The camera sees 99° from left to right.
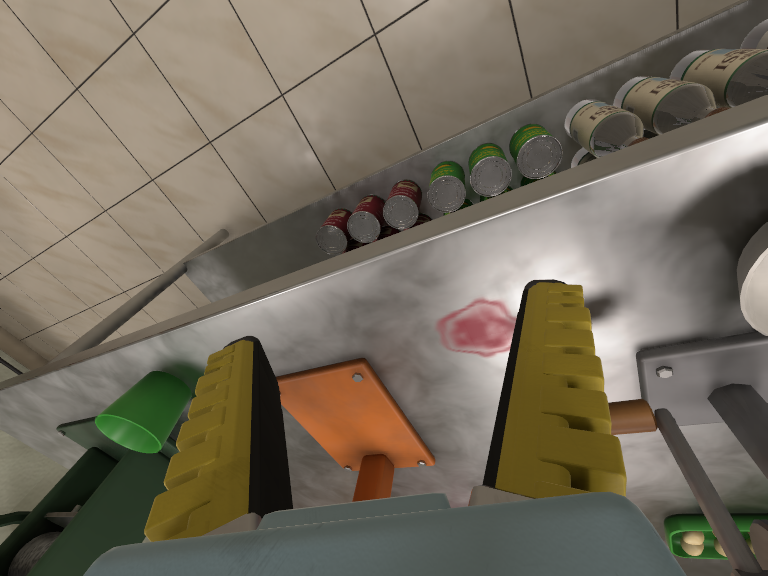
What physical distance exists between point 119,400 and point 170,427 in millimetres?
65

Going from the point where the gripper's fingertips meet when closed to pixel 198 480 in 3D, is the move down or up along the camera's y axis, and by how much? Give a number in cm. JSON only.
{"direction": "down", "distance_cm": 2.1}

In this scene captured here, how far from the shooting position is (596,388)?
0.243 feet

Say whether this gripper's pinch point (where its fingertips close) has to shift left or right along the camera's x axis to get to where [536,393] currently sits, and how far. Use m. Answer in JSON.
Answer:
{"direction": "right", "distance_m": 0.031}

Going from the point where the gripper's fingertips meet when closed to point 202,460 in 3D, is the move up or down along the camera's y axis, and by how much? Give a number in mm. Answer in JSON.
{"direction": "down", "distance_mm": 19}

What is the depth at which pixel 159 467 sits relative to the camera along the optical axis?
53.6 cm

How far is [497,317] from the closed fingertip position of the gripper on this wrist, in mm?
173

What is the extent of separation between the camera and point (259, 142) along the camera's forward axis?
1023 mm

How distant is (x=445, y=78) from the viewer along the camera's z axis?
84.4cm

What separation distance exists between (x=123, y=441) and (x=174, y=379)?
9.3 centimetres

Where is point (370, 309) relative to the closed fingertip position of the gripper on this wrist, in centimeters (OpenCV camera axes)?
(-1.5, -0.2, 16.5)

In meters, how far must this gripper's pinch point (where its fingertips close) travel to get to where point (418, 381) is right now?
0.228

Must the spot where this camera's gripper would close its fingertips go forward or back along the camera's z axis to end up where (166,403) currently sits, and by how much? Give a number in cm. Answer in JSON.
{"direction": "forward", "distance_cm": 26.5}

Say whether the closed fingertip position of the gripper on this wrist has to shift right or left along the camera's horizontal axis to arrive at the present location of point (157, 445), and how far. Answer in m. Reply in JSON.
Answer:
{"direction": "left", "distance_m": 0.286}

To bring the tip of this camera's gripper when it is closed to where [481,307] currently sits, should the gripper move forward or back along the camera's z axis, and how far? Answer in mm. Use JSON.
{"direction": "forward", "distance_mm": 141}

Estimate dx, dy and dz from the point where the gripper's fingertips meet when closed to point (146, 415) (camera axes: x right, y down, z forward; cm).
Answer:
(-27.6, 12.5, 24.2)

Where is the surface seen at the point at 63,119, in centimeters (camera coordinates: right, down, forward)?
(-105.9, -55.7, 109.3)

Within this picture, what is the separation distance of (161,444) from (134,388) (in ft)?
0.248

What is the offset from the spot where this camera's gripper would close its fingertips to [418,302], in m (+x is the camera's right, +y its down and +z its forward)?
(0.027, -0.009, 0.151)

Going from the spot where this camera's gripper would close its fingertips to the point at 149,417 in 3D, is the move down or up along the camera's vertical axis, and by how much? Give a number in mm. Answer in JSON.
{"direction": "down", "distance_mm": 128}
